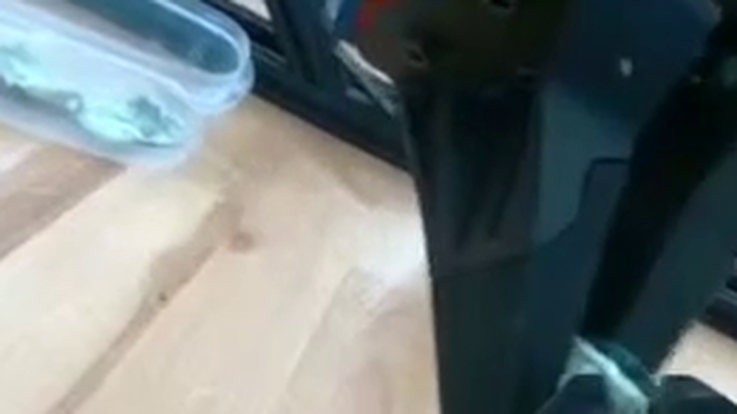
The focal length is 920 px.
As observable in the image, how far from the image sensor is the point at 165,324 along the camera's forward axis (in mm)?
301

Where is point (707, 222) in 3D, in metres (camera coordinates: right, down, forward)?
(0.051, 0.002, 0.132)

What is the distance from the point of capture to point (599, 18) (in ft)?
0.40

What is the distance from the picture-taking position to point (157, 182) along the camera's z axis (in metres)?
0.38

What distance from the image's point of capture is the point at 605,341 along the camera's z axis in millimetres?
130

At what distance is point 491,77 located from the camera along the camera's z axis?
13.7 centimetres

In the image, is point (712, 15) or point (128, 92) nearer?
point (712, 15)

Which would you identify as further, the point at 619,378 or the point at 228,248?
the point at 228,248

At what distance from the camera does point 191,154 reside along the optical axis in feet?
1.34

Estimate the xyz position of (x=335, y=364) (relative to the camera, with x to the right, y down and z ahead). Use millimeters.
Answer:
(-10, 54, 319)

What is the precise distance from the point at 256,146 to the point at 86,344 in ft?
0.61

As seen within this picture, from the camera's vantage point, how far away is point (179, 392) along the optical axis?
10.90 inches

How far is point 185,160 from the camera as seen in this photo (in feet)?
1.32

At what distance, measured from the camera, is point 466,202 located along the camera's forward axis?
0.441ft

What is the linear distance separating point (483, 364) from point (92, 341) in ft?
0.60

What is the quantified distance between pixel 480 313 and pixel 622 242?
0.03 metres

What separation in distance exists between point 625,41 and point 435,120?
35mm

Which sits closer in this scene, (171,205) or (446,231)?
(446,231)

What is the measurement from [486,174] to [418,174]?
17 mm

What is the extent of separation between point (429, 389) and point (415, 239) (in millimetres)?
116

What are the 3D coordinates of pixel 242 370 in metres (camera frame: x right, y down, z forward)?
(-0.038, 0.052, 0.297)
